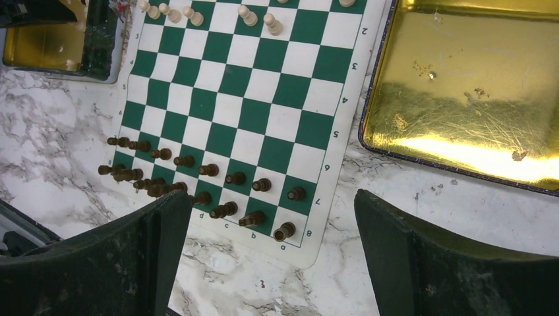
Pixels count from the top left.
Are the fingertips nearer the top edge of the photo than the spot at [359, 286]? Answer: Yes.
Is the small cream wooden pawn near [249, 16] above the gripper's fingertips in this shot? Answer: Yes.
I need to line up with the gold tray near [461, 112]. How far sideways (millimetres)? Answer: 172mm to the right.
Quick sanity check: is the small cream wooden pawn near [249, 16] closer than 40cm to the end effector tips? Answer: Yes.
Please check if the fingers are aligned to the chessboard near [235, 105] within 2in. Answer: No.
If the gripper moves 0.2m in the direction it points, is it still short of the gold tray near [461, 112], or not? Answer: No.
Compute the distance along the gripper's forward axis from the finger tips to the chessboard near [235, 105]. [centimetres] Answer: 19.1cm.
